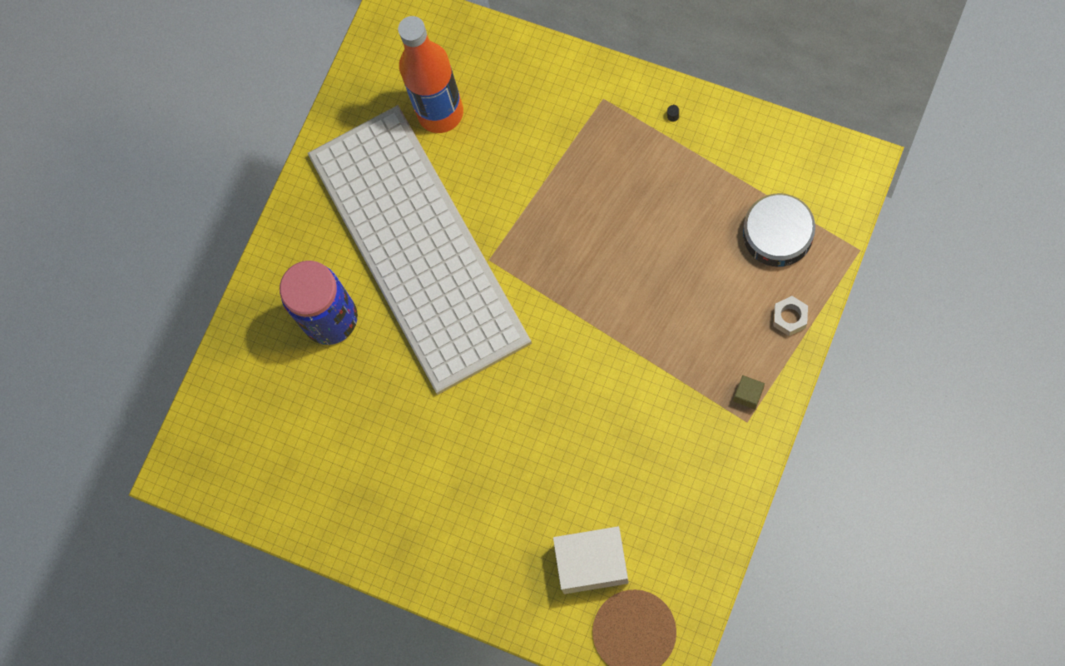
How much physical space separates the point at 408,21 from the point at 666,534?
2.165 ft

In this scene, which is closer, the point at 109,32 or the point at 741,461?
the point at 741,461

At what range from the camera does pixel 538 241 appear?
6.333ft

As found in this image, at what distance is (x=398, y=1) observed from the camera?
2037mm

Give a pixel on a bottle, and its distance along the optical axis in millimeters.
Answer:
[428,78], 1839 millimeters

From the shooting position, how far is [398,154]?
77.17 inches

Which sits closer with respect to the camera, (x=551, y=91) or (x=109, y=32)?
(x=551, y=91)

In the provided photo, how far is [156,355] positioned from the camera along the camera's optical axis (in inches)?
109.43

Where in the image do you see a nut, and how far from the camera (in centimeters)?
(795, 306), 186.6 centimeters

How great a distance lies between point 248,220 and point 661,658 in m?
1.373

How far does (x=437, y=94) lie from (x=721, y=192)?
36.9 centimetres

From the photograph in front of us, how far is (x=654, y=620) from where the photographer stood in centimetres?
179.0

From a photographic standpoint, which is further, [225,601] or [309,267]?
[225,601]

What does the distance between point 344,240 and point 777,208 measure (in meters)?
0.536

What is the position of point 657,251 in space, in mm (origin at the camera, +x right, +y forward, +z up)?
(153, 1914, 99)

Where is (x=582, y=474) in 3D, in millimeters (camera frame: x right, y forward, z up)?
(58, 1847, -167)

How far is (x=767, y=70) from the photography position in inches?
97.00

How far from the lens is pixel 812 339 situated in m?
1.868

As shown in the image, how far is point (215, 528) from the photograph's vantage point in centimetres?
186.7
